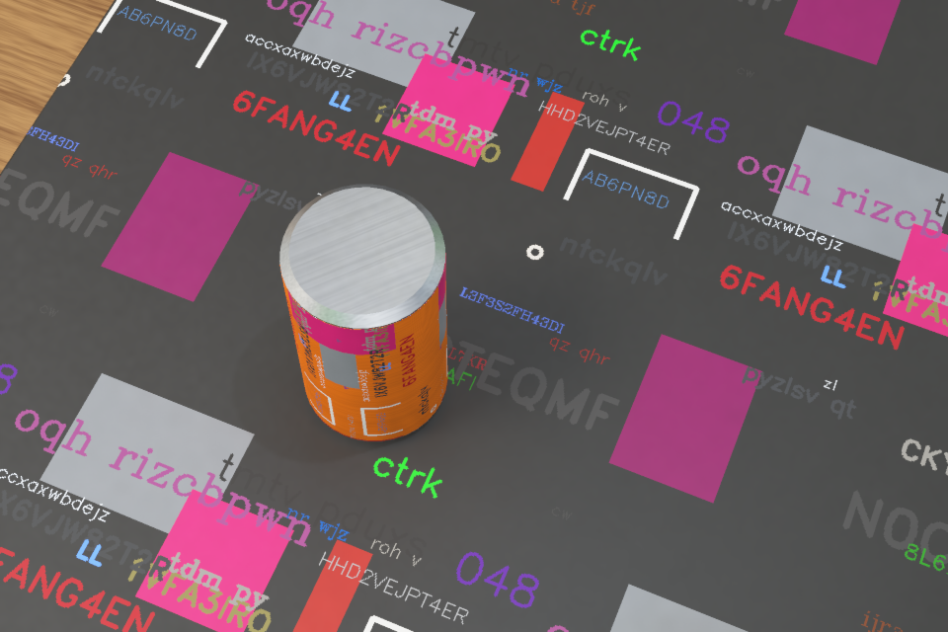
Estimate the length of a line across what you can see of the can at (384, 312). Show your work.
Actual span ≈ 6.3 cm
Opposite edges: (290, 317), (446, 309)
Span in pixels = sqrt((446 - 290)^2 + (317 - 309)^2) = 156 px
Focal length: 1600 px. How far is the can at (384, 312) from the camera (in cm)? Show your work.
Distance from the camera = focal length * actual span / span in pixels = 1600 * 6.3 / 156 = 64.6 cm
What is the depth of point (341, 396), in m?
0.684
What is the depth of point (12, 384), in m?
0.739
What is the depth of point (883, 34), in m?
0.835
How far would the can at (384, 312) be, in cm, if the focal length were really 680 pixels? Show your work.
Distance from the camera = focal length * actual span / span in pixels = 680 * 6.3 / 156 = 27.5 cm
